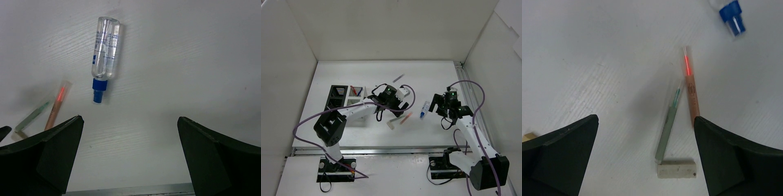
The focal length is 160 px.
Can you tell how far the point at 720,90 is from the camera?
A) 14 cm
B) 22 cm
B)
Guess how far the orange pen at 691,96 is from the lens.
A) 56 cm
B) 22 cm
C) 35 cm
B)
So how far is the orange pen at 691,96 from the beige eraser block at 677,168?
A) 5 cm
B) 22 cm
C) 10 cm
C)
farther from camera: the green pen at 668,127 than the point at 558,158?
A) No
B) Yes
B)
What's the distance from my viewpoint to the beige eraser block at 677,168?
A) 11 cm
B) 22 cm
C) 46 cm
B)
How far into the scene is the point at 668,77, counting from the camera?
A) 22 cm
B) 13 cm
A)
